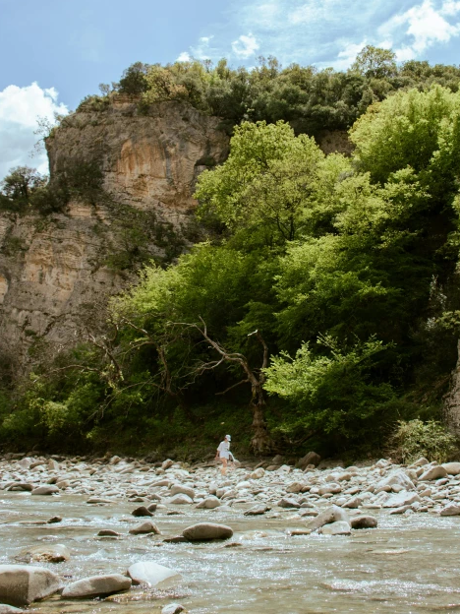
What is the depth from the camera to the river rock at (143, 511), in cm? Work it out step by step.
Edges: (131, 512), (153, 512)
True size parallel to the image plane: about 36.4 cm
Size in the image = 153 - 131 = 22 px
Focal length: about 570 px
Distance = focal length * true size / size in the image = 570 * 36.4 / 22 = 943.1 cm
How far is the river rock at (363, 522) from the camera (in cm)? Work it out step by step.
Edges: (349, 523), (377, 521)
True size parallel to the image plane: about 36.9 cm
Size in the image = sqrt((377 - 349)^2 + (523 - 521)^2) = 28 px
Distance = focal length * true size / size in the image = 570 * 36.9 / 28 = 751.2 cm
